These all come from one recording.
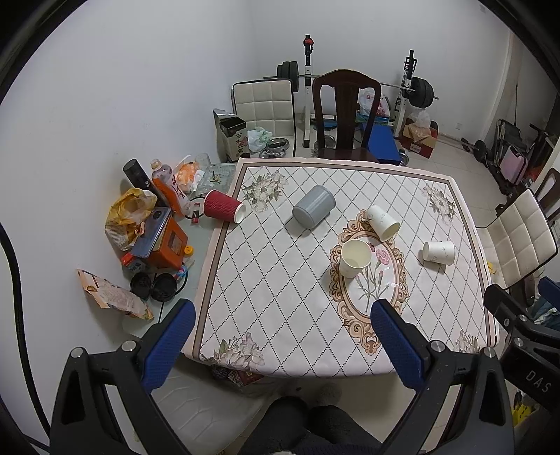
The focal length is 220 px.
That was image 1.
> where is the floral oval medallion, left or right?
right
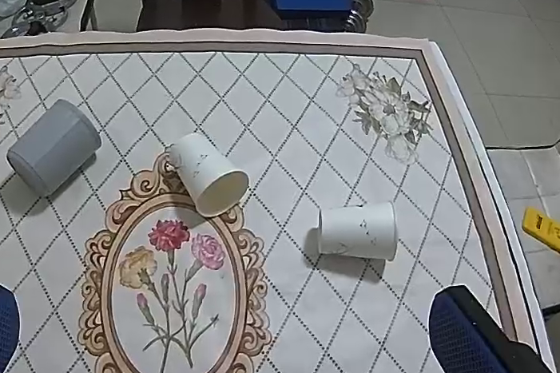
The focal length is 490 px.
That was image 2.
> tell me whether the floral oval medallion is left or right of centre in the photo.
left
